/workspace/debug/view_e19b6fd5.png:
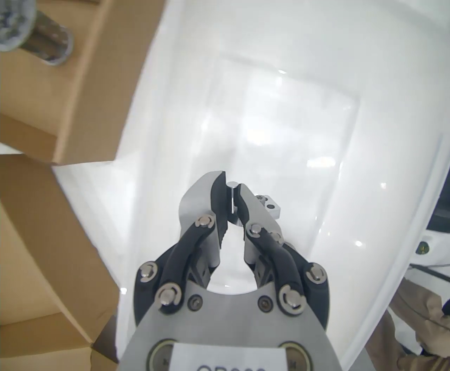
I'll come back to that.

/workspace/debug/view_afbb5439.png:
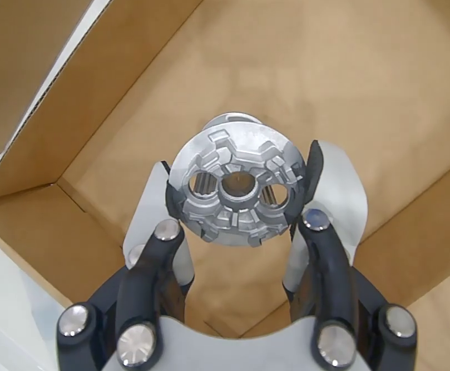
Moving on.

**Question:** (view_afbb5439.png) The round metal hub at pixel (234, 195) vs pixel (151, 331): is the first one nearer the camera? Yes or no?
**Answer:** no

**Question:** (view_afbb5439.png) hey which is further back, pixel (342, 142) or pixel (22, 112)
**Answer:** pixel (22, 112)

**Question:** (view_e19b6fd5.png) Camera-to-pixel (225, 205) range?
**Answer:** approx. 12.7 centimetres

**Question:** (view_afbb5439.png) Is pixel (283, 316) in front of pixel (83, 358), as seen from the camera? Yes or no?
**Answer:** no

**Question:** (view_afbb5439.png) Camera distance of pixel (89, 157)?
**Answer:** approx. 22.0 centimetres

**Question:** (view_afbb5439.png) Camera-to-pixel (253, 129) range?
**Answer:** approx. 10.4 centimetres

